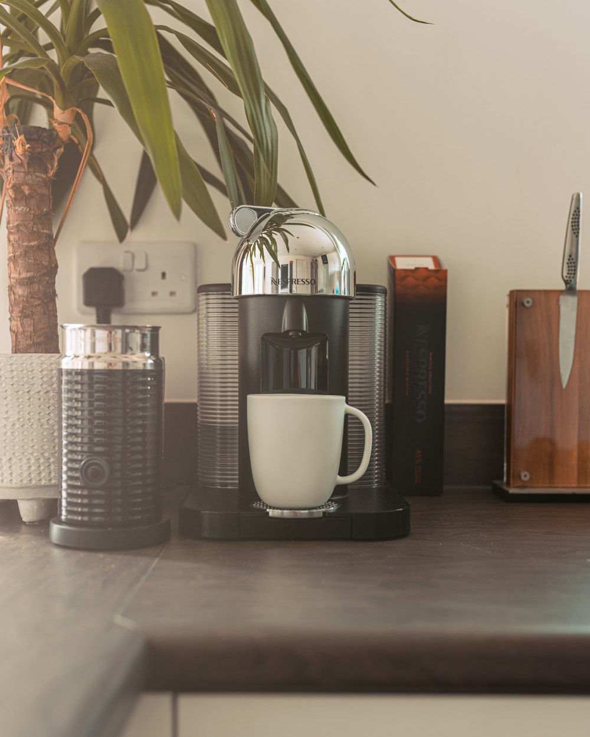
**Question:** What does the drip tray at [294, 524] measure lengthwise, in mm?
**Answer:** About 208 millimeters, I think.

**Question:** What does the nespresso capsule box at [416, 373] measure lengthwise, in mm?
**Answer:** About 266 millimeters, I think.

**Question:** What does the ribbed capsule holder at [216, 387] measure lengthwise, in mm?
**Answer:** About 210 millimeters, I think.

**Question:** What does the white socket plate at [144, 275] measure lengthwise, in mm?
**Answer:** About 145 millimeters, I think.

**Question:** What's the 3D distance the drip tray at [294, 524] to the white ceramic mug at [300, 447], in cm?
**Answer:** It's about 7.4 centimeters.

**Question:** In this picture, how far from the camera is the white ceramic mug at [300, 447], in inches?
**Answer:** Estimated at 35.2 inches.

